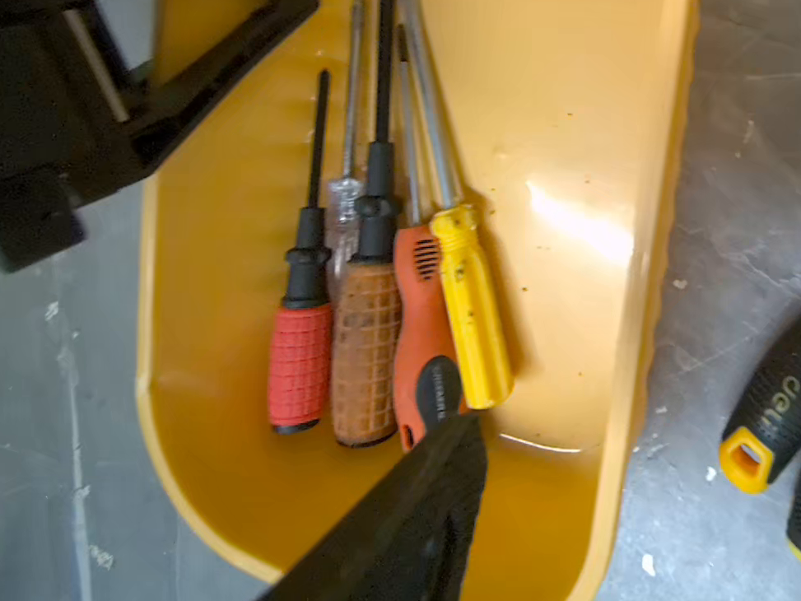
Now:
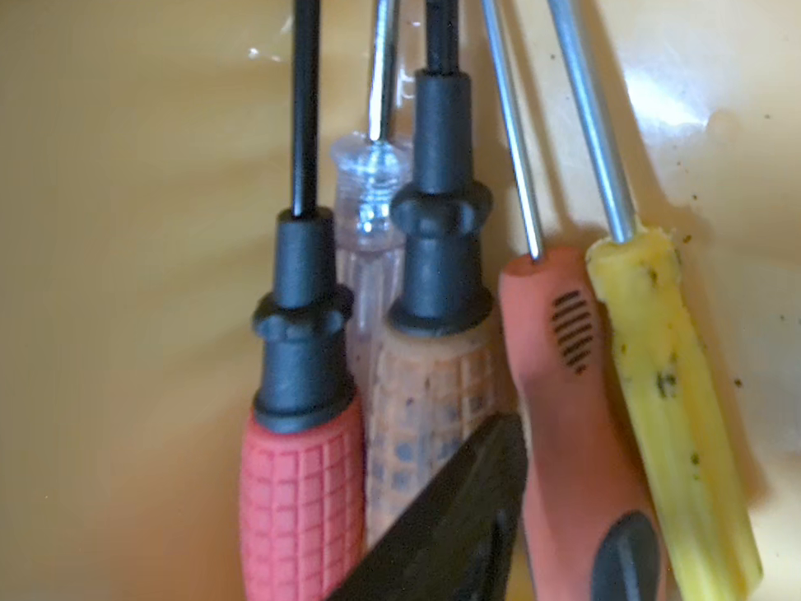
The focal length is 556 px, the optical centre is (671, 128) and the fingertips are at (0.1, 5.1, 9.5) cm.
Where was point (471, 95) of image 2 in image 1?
[394, 153]
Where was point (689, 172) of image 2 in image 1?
[488, 178]
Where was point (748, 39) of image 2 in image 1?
[509, 110]
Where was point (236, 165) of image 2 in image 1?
[281, 189]
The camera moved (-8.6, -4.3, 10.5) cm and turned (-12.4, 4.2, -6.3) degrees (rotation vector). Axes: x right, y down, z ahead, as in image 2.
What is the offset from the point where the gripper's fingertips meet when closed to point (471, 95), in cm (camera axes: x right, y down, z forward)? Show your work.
Same point in image 1: (394, 153)
Lens distortion: small
Corrected for the turn = (394, 153) rotated by (12.4, -4.2, 6.3) degrees = (340, -5)
Shift in x = 340 - 471 = -131 px
Pixels from centre = 340 - 671 = -331 px
Depth = (focal length * move right - pixels from centre * move ahead) / shift = (556 * (-8.6) - (-331) * 10.5) / (-131) = (-4781.6 - (-3475.5)) / (-131) = -1306.1 / (-131) = 10.0 cm
Right of the camera = (x - centre x) * depth / focal length = (471 - 671) * 10.0 / 556 = -3.6 cm
Down from the camera = (y - centre y) * depth / focal length = (95 - 128) * 10.0 / 556 = -0.6 cm
From the fingertips = (right, down, depth) - fingertips = (-3.6, -0.6, 10.0) - (0.1, 5.1, 9.5) = (-3.7, -5.7, 0.5) cm
Between the fingers? no
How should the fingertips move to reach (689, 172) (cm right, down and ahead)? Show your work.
Same point in image 1: (488, 178)
Lens distortion: small
Corrected for the turn = (488, 178) rotated by (12.4, -4.2, 6.3) degrees = (442, 34)
Shift in x = 442 - 689 = -247 px
Pixels from centre = 442 - 671 = -229 px
Depth = (focal length * move right - pixels from centre * move ahead) / shift = (556 * (-8.6) - (-229) * 10.5) / (-247) = (-4781.6 - (-2404.5)) / (-247) = -2377.1 / (-247) = 9.6 cm
Right of the camera = (x - centre x) * depth / focal length = (689 - 671) * 9.6 / 556 = 0.3 cm
Down from the camera = (y - centre y) * depth / focal length = (172 - 128) * 9.6 / 556 = 0.8 cm
From the fingertips = (right, down, depth) - fingertips = (0.3, 0.8, 9.6) - (0.1, 5.1, 9.5) = (0.2, -4.3, 0.1) cm
Between the fingers? no
